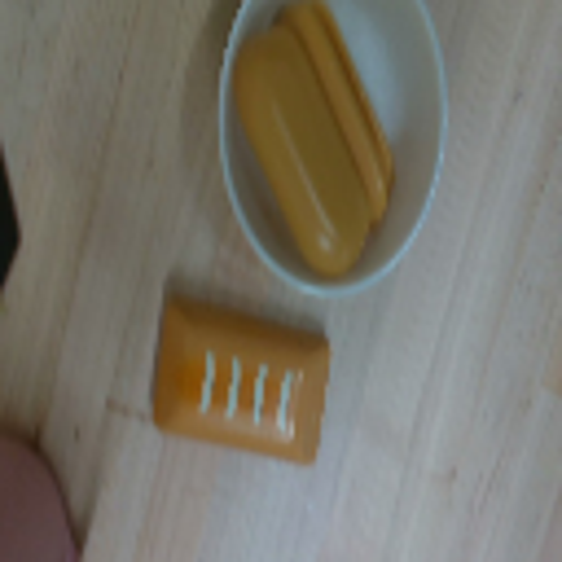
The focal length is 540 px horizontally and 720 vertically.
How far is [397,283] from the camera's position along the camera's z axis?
0.318 metres

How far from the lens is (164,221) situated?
0.304 metres

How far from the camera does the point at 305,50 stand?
0.905ft

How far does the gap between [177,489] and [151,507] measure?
0.017m

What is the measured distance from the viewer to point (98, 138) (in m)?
0.297

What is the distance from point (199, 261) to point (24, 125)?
0.352 ft

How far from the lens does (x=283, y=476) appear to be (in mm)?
322

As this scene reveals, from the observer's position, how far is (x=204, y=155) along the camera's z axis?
0.992ft

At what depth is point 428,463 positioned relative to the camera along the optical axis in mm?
326

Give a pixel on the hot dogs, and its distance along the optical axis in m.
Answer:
(313,133), 0.267 m

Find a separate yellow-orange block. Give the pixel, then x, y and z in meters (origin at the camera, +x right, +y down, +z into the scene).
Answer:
(243, 384), at (-0.020, 0.042, 0.290)

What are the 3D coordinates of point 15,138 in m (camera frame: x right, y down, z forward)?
(-0.143, -0.057, 0.294)

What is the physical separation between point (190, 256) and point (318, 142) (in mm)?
89

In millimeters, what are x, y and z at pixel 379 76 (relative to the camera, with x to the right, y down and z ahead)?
(55, -85, 304)

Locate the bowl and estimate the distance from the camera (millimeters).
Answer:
(419, 133), 295 millimeters

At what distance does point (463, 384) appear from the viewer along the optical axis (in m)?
0.324

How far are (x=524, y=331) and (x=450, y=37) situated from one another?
136 mm
